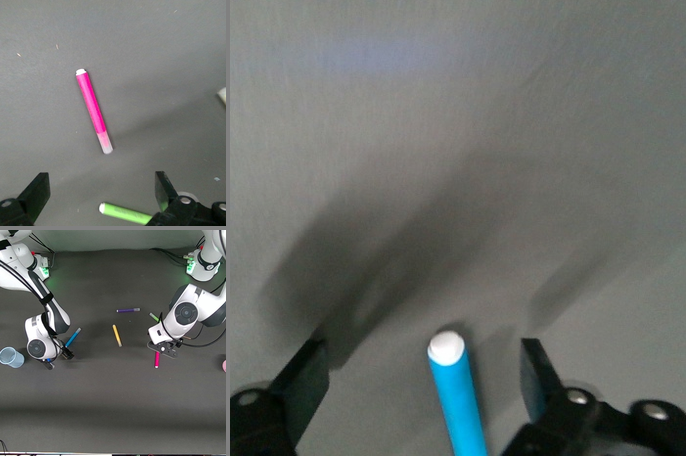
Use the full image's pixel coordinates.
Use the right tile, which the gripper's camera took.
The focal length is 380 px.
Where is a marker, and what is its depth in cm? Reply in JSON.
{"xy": [453, 393], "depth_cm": 16.3}
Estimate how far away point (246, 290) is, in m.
0.135
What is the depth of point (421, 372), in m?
0.168
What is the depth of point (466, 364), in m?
0.161
